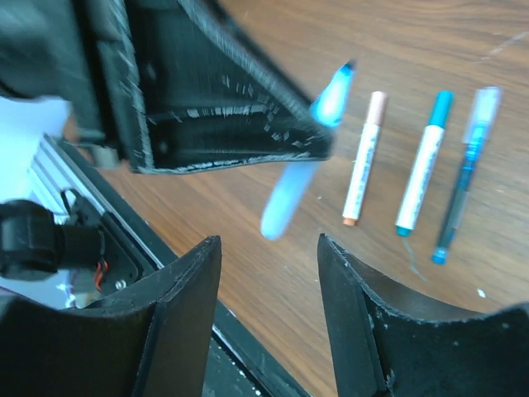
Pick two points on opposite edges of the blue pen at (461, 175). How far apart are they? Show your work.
True size: about 14.1 cm
Edge pixels: (433, 261), (491, 87)
Size in pixels = sqrt((491 - 433)^2 + (261 - 87)^2) = 183 px
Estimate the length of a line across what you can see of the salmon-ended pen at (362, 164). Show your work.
True size: about 12.3 cm
Edge pixels: (348, 225), (380, 91)
Size in pixels = sqrt((380 - 348)^2 + (225 - 91)^2) = 138 px
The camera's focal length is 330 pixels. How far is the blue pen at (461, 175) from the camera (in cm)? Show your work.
Distance = focal length * true size / size in pixels = 330 * 14.1 / 183 = 25.4 cm
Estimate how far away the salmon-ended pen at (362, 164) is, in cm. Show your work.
Distance = focal length * true size / size in pixels = 330 * 12.3 / 138 = 29.4 cm
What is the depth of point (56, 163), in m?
0.580
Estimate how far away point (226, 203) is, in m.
0.371
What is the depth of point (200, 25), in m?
0.113
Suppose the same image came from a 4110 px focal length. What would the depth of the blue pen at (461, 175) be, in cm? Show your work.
Distance = focal length * true size / size in pixels = 4110 * 14.1 / 183 = 316.7 cm
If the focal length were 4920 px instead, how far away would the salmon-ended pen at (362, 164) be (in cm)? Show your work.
Distance = focal length * true size / size in pixels = 4920 * 12.3 / 138 = 438.5 cm
